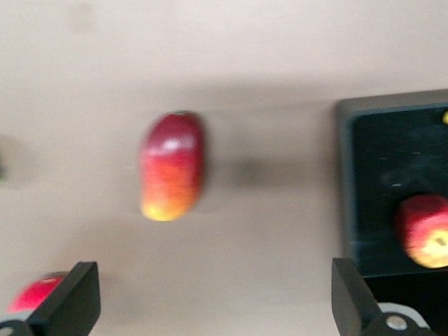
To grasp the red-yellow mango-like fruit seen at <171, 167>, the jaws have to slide left.
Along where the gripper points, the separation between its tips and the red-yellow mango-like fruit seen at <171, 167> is 8.9 inches.
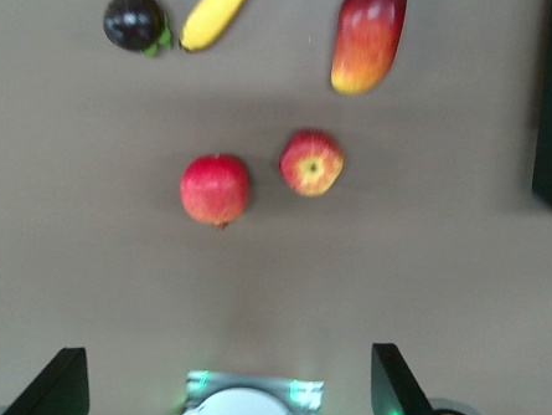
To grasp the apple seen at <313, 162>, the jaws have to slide right.
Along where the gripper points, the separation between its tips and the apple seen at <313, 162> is 13.7 inches.
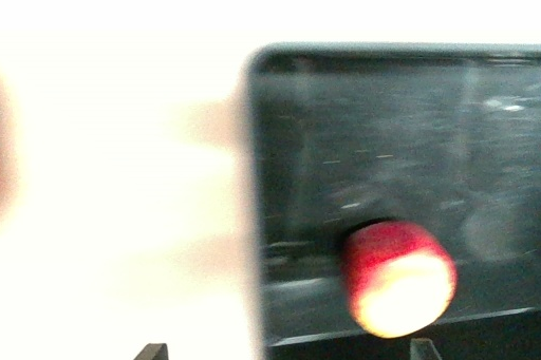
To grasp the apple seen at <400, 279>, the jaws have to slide right.
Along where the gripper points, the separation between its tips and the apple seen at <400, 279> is 3.6 inches.
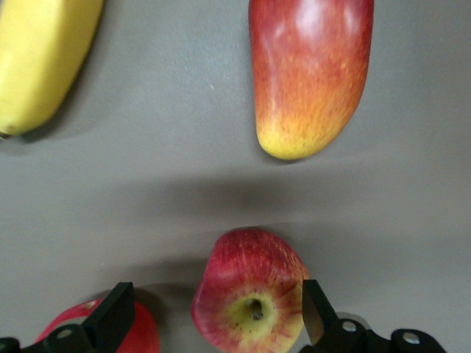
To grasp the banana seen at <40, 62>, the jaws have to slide left.
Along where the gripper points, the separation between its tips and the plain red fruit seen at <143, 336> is 0.5 inches.
